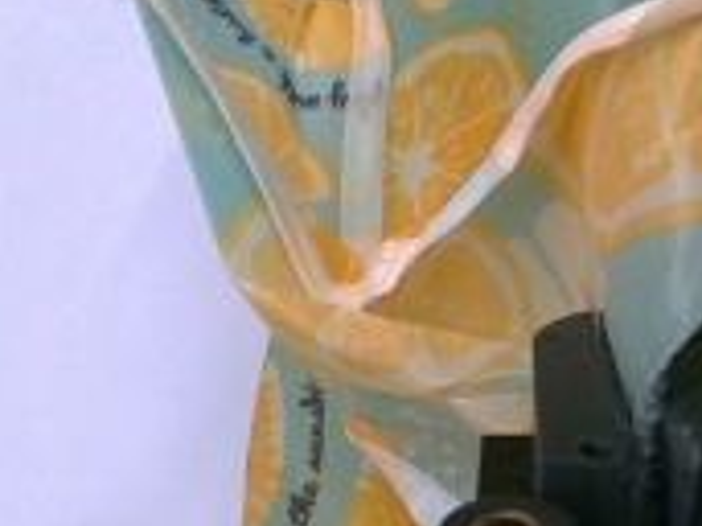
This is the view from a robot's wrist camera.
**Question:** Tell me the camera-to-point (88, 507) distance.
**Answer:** Approximately 0.228 m.

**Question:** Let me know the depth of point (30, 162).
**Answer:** Approximately 0.283 m.

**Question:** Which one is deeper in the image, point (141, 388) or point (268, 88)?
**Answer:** Point (141, 388).

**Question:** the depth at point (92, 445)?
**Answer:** Approximately 0.235 m.

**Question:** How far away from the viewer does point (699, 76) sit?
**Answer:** Approximately 0.092 m.

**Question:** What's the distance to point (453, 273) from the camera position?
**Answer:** Approximately 0.133 m.

